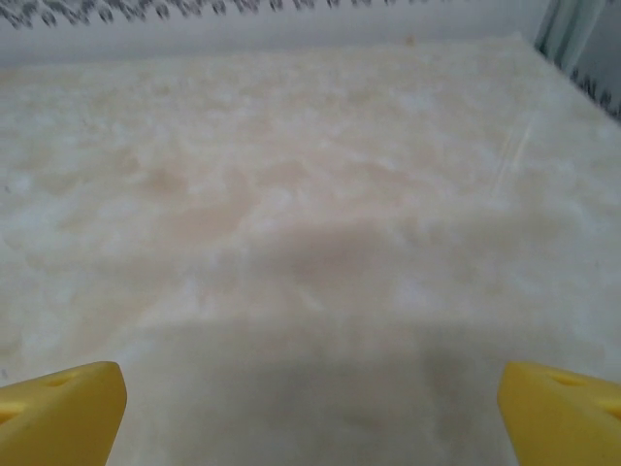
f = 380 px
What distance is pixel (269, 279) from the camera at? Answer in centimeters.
20.1 cm.

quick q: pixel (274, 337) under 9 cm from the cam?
Nope.

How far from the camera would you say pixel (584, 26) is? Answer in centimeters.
39.2 cm.

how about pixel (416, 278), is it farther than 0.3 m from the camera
Nope.

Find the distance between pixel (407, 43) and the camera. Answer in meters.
0.431 m.

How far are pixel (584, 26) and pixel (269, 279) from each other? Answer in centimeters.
43.3 cm.

